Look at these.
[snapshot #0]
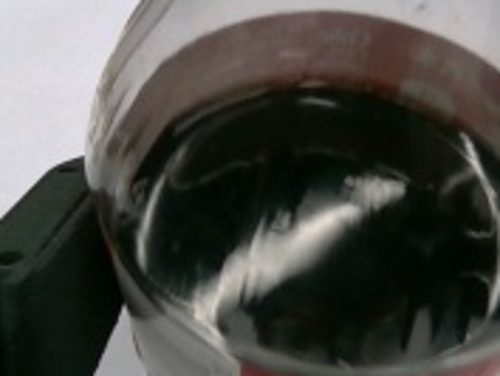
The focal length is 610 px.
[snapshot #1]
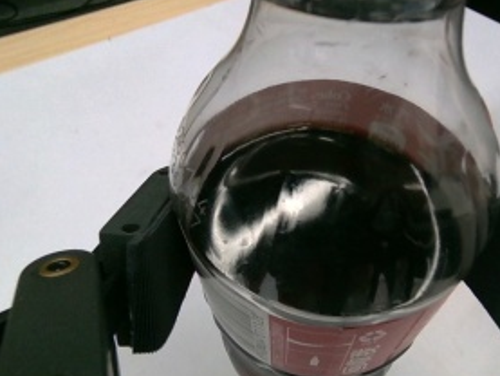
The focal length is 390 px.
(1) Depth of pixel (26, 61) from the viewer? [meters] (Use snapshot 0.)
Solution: 0.235 m from the camera.
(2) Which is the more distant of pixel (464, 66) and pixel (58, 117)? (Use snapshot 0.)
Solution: Pixel (58, 117).
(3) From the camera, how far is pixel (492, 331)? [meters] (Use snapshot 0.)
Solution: Depth: 0.069 m.
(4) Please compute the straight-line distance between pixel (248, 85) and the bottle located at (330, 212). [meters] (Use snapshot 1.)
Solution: That's roughly 0.027 m.
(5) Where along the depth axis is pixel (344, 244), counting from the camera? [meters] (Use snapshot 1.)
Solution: Roughly 0.068 m from the viewpoint.
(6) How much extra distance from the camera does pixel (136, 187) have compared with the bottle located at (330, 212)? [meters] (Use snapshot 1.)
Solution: Pixel (136, 187) sits 0.217 m further back.
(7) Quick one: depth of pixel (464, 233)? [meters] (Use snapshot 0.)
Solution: About 0.067 m from the camera.
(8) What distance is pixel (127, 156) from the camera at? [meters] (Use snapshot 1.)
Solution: 0.304 m from the camera.
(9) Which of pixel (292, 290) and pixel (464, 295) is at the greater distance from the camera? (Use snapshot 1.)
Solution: Pixel (464, 295) is the farther one.
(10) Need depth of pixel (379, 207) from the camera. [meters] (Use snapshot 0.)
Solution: It's about 0.066 m away.
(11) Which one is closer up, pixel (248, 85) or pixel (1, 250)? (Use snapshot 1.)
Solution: The closer one is pixel (248, 85).
